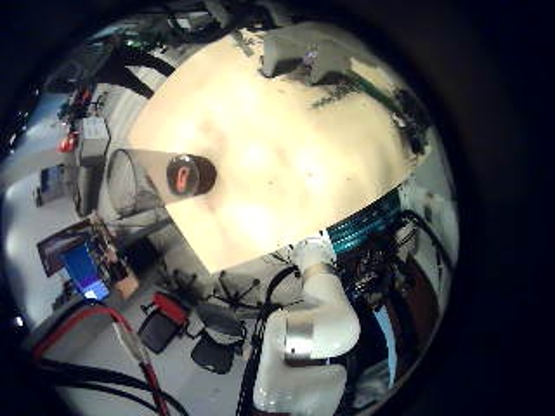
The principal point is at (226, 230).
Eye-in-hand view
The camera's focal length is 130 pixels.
sensor-to-point at (212, 283) distance:
168 centimeters.
the point at (224, 240) distance to camera:
44 centimeters.
camera-to-point at (122, 155) distance:
17 centimeters.
the point at (222, 212) farther than the point at (314, 316) by:
25 centimeters.
